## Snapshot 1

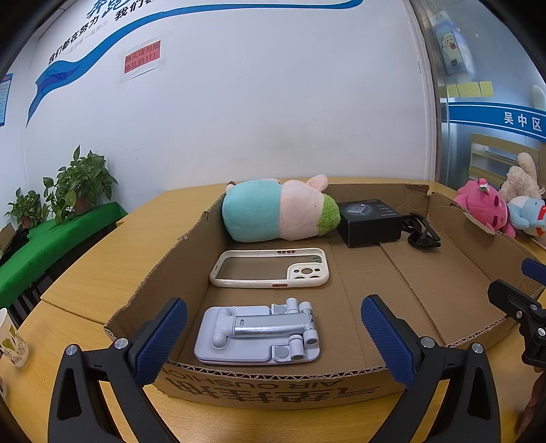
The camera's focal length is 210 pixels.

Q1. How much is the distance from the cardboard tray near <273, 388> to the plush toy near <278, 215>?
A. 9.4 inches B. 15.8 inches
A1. A.

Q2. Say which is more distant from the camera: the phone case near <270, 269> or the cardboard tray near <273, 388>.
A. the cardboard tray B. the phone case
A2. B.

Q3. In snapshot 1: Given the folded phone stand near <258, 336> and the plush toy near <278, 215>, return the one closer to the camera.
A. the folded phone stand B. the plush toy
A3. A.

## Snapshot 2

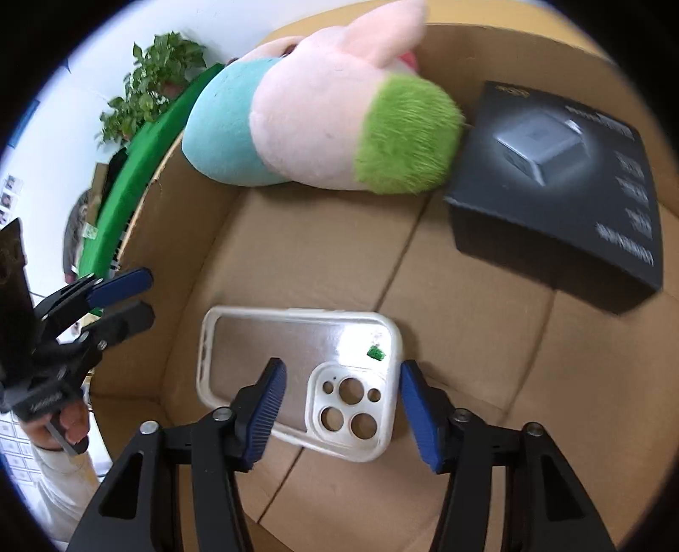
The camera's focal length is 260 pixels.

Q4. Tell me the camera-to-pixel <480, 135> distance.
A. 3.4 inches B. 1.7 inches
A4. A.

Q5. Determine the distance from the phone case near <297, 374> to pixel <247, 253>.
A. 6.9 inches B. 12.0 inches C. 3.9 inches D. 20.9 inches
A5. C.

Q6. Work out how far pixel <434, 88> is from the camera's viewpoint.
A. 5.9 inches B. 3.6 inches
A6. B.

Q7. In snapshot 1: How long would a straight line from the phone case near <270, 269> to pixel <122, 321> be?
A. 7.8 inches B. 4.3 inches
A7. A.

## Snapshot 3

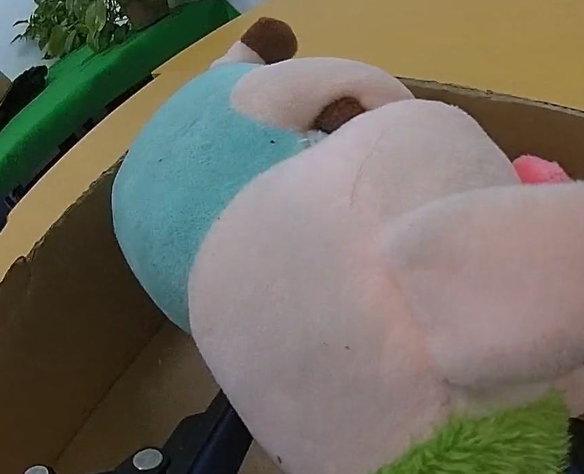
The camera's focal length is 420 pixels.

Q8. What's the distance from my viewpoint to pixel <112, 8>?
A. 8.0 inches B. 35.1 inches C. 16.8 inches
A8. B.

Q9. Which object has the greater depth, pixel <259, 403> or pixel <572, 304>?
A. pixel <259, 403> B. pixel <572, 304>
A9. A.

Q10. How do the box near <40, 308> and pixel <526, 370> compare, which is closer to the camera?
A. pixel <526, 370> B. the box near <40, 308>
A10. A.

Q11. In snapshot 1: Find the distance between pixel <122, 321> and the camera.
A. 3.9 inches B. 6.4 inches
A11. A.

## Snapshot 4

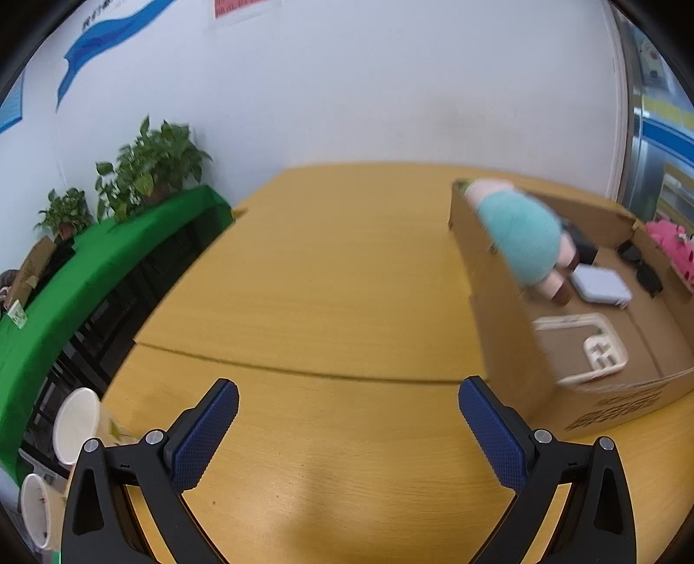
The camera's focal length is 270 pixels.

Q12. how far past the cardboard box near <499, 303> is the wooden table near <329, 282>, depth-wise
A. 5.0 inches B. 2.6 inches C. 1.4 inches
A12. A.

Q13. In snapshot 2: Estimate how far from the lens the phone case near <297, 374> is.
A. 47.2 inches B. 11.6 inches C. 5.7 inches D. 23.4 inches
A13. C.

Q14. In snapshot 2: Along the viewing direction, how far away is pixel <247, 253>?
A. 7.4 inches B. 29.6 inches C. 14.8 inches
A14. A.

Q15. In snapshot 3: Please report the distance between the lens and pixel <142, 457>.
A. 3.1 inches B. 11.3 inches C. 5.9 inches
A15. A.

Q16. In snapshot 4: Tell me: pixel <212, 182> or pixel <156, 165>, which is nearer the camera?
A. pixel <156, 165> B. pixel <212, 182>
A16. A.

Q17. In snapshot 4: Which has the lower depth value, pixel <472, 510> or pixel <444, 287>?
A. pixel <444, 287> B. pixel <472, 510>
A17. B.

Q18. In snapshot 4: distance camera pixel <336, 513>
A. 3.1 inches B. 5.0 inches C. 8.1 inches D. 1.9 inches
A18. B.

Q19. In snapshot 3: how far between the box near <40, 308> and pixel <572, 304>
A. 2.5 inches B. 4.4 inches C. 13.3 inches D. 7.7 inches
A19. D.

